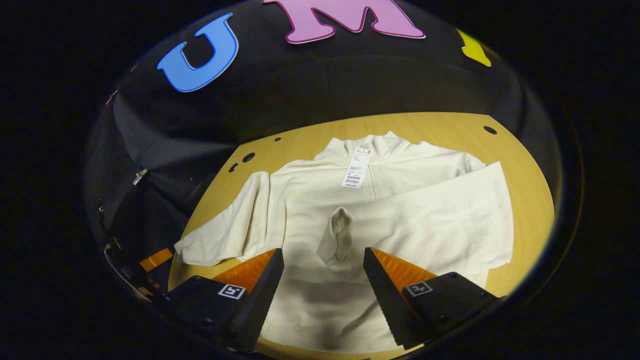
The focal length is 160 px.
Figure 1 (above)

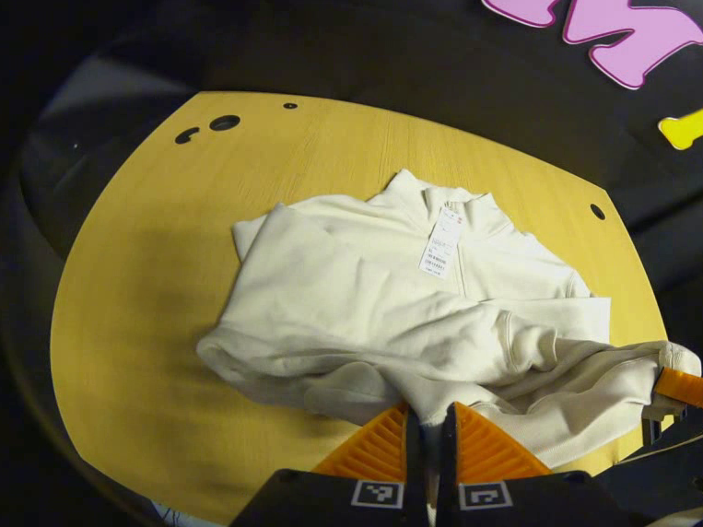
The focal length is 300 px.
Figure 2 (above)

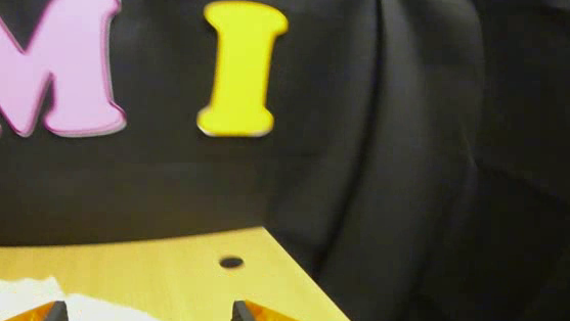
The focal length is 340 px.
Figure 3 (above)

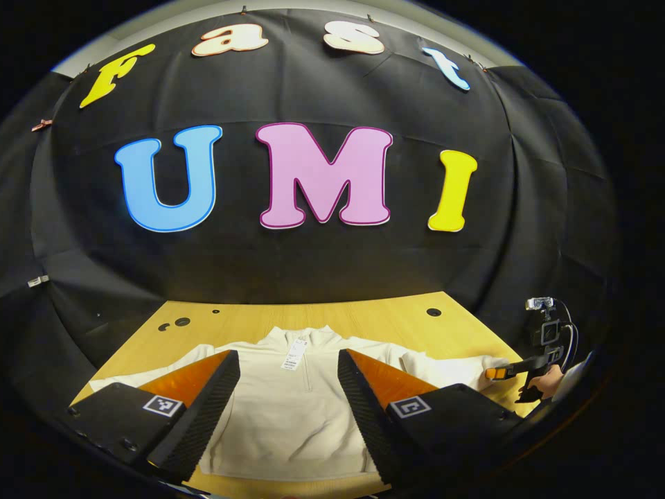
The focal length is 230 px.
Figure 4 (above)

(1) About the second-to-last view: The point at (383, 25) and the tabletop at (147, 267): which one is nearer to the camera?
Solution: the tabletop at (147, 267)
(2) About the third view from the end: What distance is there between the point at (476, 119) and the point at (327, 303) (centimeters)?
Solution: approx. 48.1 cm
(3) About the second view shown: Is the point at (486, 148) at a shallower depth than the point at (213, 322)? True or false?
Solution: false
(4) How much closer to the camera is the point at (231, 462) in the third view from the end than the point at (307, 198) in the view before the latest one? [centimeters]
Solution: 64.5 cm
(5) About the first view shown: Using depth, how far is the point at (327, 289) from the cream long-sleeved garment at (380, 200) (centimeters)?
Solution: approx. 16.8 cm
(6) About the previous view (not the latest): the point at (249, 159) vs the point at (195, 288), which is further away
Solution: the point at (249, 159)
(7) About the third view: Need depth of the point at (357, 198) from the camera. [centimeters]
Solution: approx. 85.9 cm
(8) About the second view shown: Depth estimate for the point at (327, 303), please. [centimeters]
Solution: approx. 28.8 cm
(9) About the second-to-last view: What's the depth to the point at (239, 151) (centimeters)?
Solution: approx. 70.9 cm
